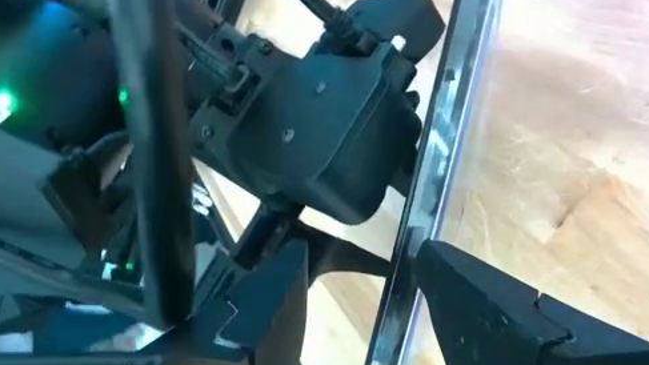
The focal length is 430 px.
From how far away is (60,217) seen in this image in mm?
104

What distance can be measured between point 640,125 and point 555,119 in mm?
34

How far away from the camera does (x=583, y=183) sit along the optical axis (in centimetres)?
18.5

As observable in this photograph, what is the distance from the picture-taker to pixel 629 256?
168 mm

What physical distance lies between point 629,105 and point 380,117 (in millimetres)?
118

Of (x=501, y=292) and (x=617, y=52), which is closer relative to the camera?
(x=501, y=292)

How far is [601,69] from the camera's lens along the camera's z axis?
18.5cm

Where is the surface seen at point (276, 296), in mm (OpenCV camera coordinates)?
(-8, 20, 74)

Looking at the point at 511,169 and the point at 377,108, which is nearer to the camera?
the point at 377,108

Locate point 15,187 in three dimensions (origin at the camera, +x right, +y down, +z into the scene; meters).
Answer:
(-0.070, 0.001, 0.100)

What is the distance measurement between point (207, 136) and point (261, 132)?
2.3 centimetres

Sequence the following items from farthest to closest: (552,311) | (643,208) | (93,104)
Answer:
(643,208) > (93,104) > (552,311)

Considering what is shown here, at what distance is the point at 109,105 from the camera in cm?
12.8

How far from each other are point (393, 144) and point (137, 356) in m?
0.114

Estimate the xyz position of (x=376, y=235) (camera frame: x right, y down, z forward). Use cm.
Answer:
(3.3, 3.3, 27.1)

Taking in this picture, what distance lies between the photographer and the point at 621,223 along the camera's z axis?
0.172 metres

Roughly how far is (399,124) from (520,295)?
7.7 cm

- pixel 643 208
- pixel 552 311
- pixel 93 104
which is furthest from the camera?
pixel 643 208

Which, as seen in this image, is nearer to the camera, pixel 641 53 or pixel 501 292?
pixel 501 292

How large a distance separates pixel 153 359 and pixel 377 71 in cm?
11.4

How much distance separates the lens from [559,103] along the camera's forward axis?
197mm

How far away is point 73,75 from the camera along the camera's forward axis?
12.0 centimetres

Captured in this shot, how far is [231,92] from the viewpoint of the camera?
0.154m
